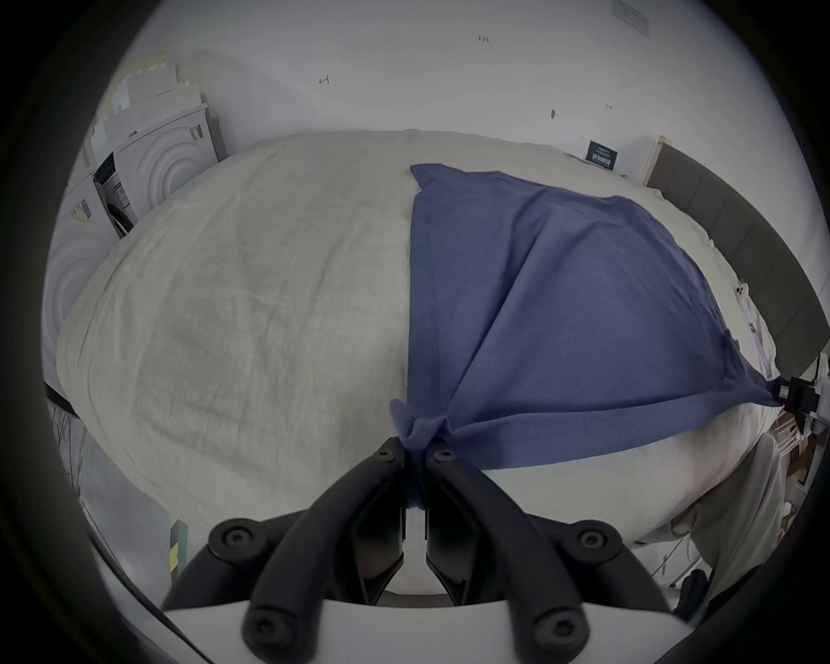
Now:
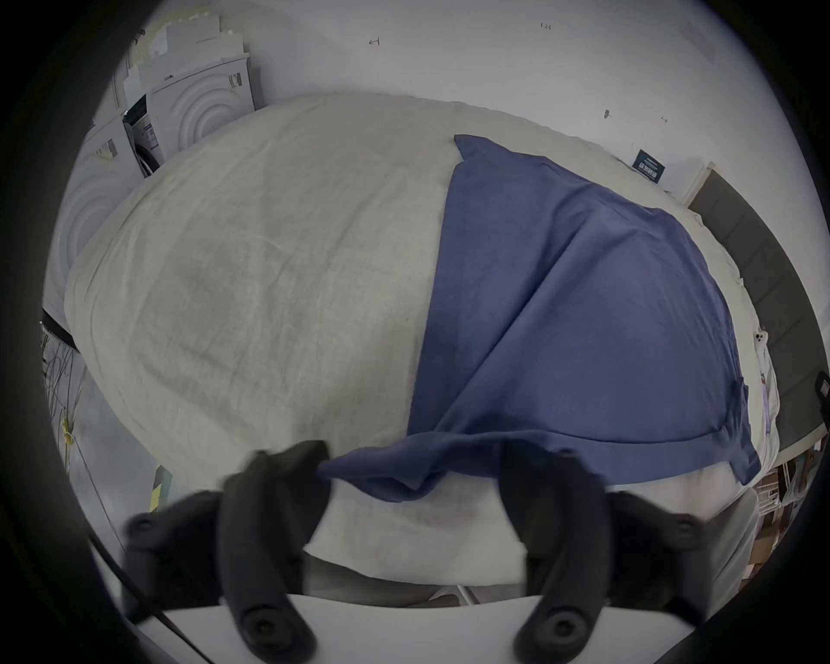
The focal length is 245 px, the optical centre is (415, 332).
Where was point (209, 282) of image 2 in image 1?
[202, 340]
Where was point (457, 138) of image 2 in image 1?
[413, 168]
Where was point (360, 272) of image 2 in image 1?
[342, 314]
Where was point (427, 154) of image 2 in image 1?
[387, 189]
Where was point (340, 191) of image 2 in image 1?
[311, 238]
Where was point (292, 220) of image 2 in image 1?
[272, 272]
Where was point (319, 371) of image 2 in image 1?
[319, 409]
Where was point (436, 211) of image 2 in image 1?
[403, 245]
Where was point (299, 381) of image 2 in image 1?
[303, 421]
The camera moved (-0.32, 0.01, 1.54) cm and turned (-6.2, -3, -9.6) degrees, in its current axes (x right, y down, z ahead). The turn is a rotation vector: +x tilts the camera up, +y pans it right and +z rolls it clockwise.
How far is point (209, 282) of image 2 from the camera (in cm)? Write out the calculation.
Match in image 1: (202, 340)
Lens distortion: too large to triangulate
Depth by eye: about 16.1 cm
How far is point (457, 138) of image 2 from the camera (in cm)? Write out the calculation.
Match in image 1: (413, 168)
Lens distortion: too large to triangulate
Depth by eye: about 31.4 cm
